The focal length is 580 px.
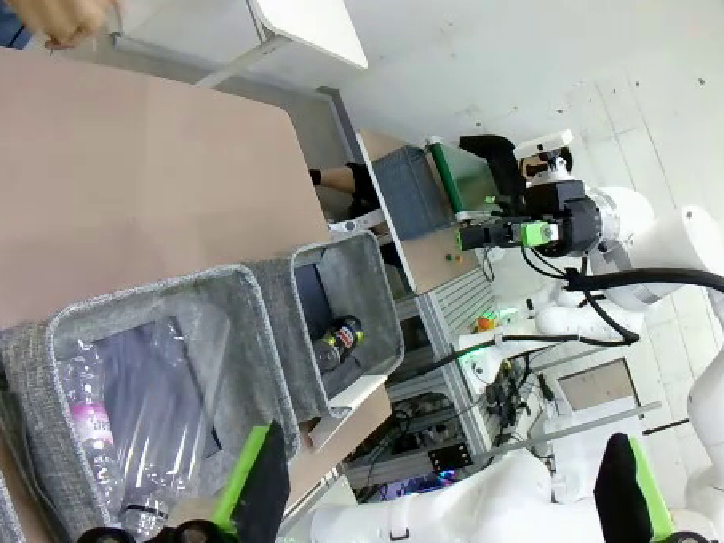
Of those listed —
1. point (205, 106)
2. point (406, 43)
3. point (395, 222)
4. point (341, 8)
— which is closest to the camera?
point (205, 106)

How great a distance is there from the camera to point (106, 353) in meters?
0.53

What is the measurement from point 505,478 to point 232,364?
438mm

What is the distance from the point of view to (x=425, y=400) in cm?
221.1

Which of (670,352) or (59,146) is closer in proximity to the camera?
(59,146)

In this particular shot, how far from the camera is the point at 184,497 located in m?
0.54

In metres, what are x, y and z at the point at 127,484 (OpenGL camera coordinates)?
(-0.224, -0.196, -0.489)

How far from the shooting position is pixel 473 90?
3341 millimetres

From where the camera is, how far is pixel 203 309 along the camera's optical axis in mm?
631

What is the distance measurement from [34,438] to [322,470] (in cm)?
47.4

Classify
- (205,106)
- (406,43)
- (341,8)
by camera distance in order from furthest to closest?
1. (406,43)
2. (341,8)
3. (205,106)

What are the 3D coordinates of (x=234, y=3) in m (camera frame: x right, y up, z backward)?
(-0.526, 1.077, -2.134)

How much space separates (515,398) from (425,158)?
104.0cm

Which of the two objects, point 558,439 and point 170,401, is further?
point 558,439

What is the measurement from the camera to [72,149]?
1.881ft

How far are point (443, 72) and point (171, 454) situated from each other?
3242mm

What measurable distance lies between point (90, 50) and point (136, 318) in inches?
70.49

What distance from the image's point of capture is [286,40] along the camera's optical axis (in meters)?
1.35

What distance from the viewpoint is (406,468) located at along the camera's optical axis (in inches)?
81.36

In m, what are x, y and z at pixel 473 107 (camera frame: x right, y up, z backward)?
(0.665, 0.998, -3.374)

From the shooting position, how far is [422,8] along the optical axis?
2953 mm

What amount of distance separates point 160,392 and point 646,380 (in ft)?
10.53

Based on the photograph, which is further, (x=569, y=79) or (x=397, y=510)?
(x=569, y=79)
